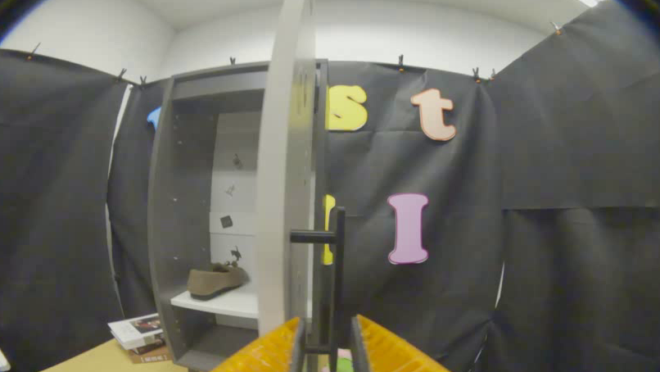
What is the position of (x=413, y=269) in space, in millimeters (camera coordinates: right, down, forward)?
(337, 375, 973)

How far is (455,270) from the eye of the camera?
947mm

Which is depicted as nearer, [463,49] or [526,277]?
[526,277]

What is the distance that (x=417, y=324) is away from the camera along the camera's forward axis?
936mm

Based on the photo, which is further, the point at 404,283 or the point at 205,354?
the point at 404,283

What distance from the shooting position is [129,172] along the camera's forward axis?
962mm

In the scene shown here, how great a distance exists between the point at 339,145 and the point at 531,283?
0.995 m

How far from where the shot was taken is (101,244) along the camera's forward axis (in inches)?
32.85

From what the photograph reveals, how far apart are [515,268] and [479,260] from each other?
171mm

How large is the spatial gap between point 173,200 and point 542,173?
1.165 metres

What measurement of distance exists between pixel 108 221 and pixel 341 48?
152.4 cm

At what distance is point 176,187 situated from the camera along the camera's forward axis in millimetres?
591

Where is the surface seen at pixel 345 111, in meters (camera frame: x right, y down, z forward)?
(0.066, -0.371, 1.104)

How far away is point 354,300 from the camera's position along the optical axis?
3.209 feet

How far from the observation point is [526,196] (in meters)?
0.798

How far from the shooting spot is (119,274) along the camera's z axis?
897 mm

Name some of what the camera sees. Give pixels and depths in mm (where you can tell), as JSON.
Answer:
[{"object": "grey shoe cabinet", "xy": [172, 195], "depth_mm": 573}, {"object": "white shelf", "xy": [232, 302], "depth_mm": 539}, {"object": "black bar handle", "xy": [336, 269]}]
